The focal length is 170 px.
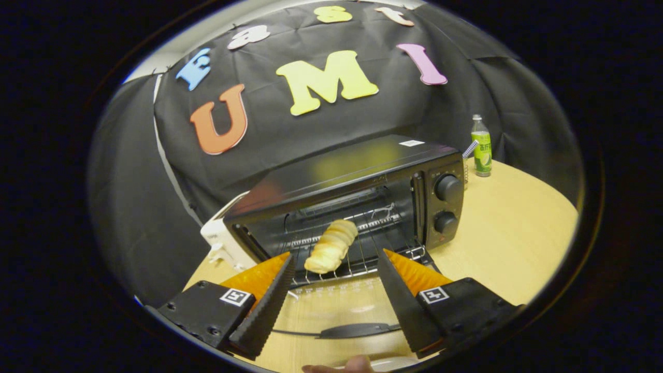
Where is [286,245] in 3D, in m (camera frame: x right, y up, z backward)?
(-0.096, -0.116, -0.308)

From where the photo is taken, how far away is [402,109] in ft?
1.776

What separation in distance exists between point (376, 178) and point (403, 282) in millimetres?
118

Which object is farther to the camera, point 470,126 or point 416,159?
point 470,126

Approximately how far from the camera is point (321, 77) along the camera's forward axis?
1.715ft

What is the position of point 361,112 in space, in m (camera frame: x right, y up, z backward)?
(0.094, 0.346, -0.559)

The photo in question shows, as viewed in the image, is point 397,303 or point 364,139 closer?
point 397,303

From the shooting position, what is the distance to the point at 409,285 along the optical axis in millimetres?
81

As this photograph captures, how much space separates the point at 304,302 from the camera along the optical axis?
0.226 m

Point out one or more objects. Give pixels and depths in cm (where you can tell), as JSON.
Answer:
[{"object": "wire rack", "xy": [357, 259]}, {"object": "pale ridged bread roll", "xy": [331, 245], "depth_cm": 21.1}, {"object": "green-labelled bottle", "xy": [481, 147]}, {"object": "black toaster oven", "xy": [362, 176], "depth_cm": 17.4}, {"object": "white appliance", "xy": [222, 238], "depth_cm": 26.8}]

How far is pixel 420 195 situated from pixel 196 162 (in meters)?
0.904

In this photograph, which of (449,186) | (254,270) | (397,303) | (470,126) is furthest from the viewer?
(470,126)

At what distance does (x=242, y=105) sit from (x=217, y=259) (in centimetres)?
68.4

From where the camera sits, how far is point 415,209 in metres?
0.198

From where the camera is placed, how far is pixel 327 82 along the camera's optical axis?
0.529 meters

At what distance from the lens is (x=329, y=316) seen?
18.9 centimetres

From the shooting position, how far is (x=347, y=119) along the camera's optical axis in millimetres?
570

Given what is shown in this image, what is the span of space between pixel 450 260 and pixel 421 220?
11.1 centimetres
